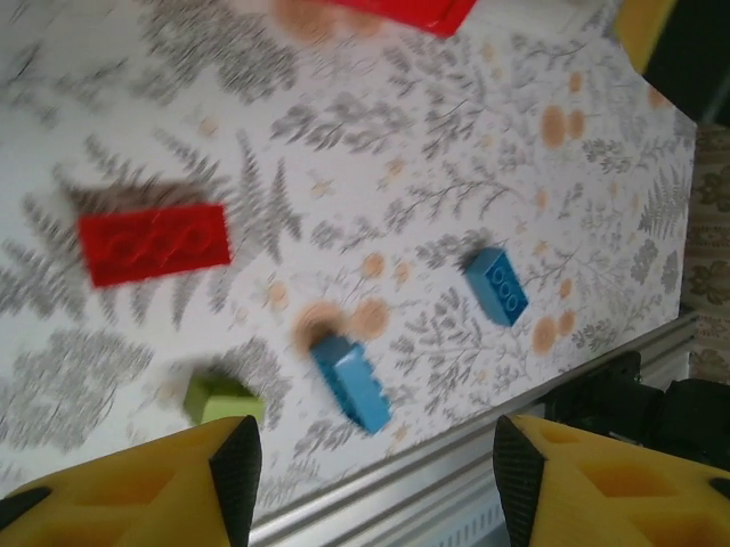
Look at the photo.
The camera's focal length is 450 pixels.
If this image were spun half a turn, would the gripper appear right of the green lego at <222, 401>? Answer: no
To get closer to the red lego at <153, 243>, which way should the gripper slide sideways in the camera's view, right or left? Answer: left
